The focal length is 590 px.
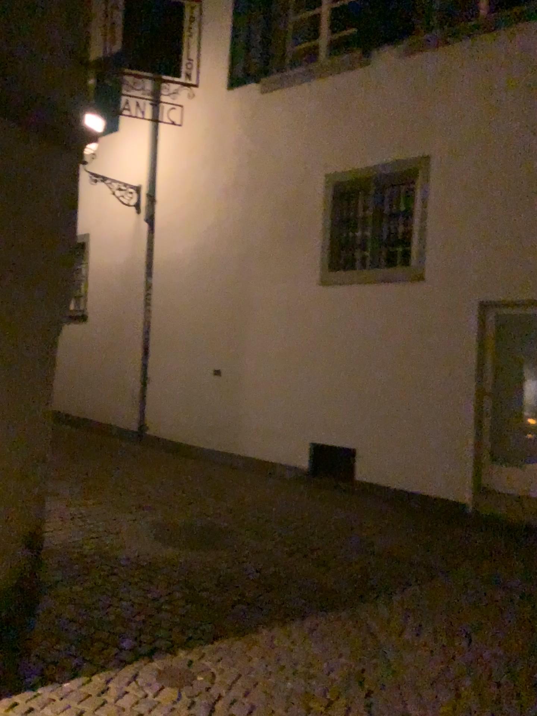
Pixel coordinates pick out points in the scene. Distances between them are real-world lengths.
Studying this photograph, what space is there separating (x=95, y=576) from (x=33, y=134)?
9.27ft

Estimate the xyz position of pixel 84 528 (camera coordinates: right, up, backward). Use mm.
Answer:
(-1514, -1472, -4879)

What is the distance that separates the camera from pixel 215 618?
3.58 metres

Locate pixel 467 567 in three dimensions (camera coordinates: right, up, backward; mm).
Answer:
(1569, -1710, -4648)

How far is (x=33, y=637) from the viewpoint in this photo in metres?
3.15

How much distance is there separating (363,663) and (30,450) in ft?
7.23

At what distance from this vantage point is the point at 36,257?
3.42m

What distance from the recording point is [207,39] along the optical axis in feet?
13.9

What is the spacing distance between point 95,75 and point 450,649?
4.13 metres

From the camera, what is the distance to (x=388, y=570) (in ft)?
14.9

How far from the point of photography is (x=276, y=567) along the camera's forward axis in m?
4.47

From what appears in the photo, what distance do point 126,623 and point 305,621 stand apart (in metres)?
1.07

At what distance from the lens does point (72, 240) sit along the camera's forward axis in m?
3.71

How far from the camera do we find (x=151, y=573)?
13.6ft

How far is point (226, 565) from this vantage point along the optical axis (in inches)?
175

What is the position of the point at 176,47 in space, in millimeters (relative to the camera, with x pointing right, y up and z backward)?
(-603, 1999, -3908)
